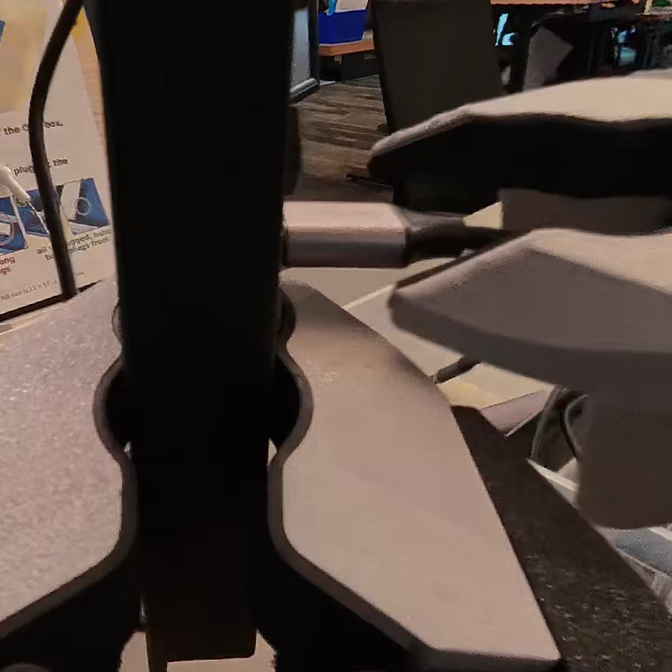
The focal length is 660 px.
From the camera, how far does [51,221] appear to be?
0.350 m

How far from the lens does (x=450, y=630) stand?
6.9cm

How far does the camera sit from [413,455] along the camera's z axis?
8.9 cm

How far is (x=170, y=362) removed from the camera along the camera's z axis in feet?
0.286

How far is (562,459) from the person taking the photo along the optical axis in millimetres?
436

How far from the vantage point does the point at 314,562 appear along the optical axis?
7.2cm

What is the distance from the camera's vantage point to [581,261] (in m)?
0.100
